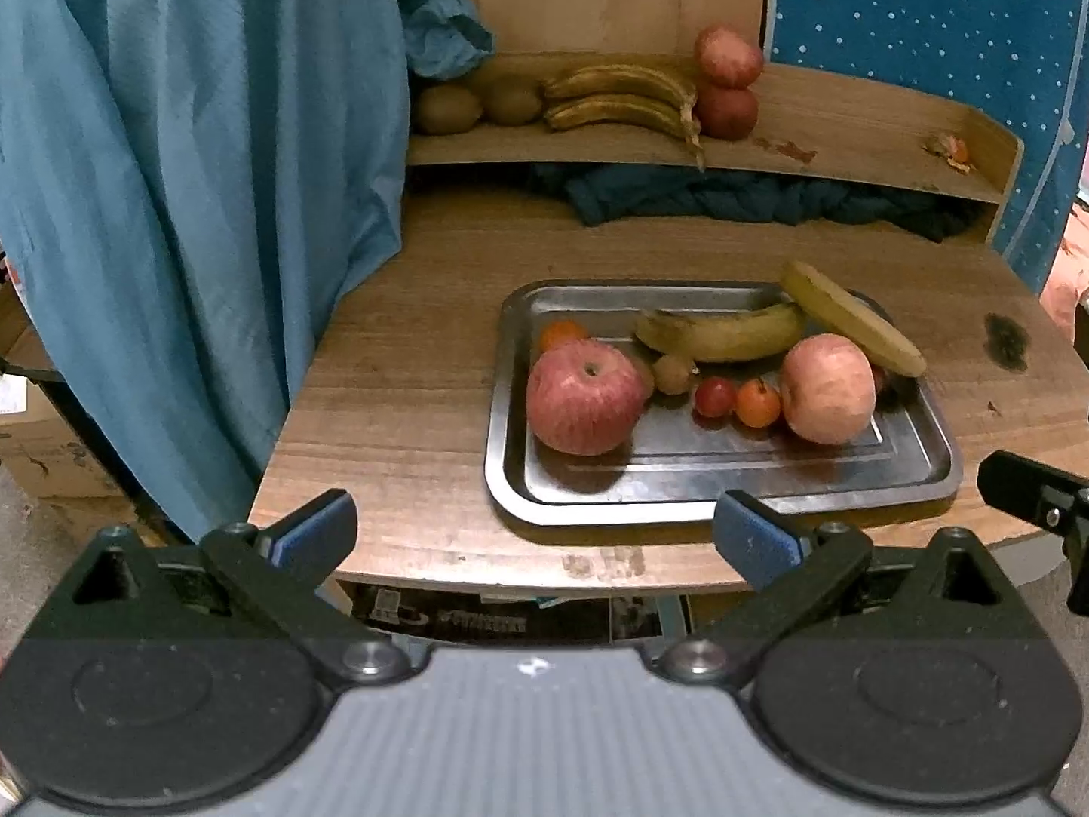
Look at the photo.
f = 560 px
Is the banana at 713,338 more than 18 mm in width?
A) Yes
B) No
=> A) Yes
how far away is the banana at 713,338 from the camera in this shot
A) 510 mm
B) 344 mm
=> B) 344 mm
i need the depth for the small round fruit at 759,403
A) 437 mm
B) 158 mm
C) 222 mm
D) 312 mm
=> D) 312 mm
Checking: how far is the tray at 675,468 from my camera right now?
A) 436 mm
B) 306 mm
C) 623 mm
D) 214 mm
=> B) 306 mm
